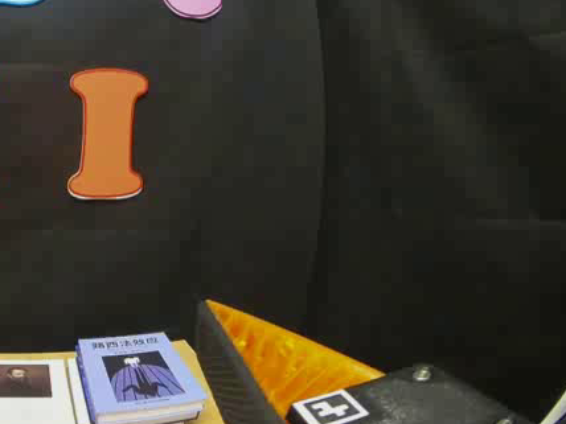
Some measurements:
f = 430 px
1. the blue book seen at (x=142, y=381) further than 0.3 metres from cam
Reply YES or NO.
YES
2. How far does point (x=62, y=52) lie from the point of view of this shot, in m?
0.718 metres
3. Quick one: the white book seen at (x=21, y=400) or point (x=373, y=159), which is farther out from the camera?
point (x=373, y=159)
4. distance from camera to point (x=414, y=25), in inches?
34.9 inches
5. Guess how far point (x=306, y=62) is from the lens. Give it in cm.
103.2 centimetres
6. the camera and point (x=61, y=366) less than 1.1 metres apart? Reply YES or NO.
YES
